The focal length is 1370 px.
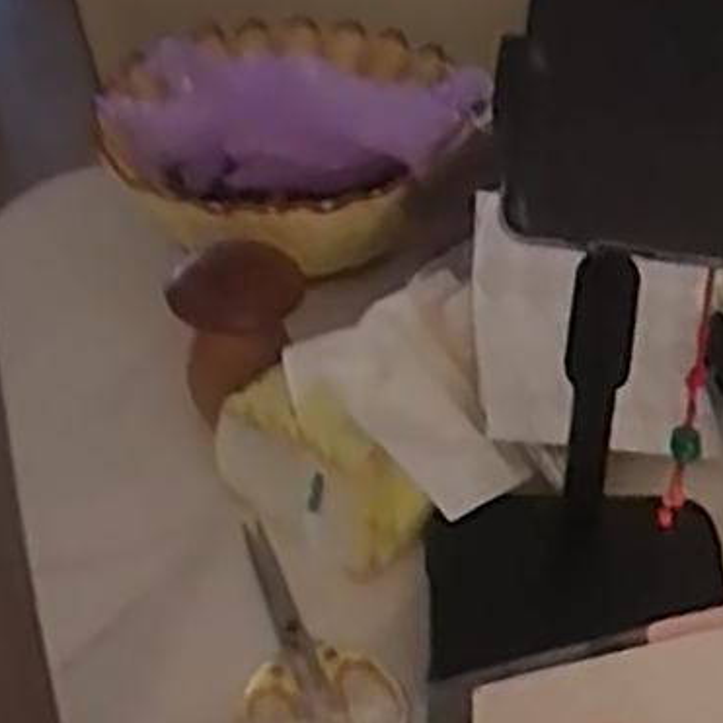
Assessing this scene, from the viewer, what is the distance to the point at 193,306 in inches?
24.14

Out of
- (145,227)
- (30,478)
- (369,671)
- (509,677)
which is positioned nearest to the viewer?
(509,677)

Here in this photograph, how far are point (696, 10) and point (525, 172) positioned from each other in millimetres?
71

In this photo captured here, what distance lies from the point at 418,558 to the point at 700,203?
0.249 m

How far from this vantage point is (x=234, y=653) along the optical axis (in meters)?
0.549

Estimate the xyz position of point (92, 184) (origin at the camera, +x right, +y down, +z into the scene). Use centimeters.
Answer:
(-15.4, -10.2, 78.6)

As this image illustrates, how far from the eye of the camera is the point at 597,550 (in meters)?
0.591

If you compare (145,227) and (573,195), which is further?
(145,227)

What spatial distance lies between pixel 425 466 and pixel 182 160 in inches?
10.53

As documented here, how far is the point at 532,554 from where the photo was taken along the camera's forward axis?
59.1cm

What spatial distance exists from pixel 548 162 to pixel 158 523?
11.79 inches

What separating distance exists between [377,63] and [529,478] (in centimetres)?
30.0

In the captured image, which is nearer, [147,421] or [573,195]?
[573,195]

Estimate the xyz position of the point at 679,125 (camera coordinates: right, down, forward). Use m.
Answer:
(0.091, -0.067, 0.387)

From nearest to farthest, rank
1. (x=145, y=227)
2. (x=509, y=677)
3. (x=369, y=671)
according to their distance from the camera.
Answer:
1. (x=509, y=677)
2. (x=369, y=671)
3. (x=145, y=227)

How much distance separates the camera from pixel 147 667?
1.800 feet

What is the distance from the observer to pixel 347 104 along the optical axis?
714 millimetres

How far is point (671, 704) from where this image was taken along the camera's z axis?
1.609ft

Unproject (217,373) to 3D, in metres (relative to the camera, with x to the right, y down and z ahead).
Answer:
(-0.064, 0.005, 0.614)

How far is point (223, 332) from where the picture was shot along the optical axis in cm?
60.6

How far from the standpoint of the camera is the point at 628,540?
1.939 feet

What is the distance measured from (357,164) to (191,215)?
90 millimetres

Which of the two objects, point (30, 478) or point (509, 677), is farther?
point (30, 478)
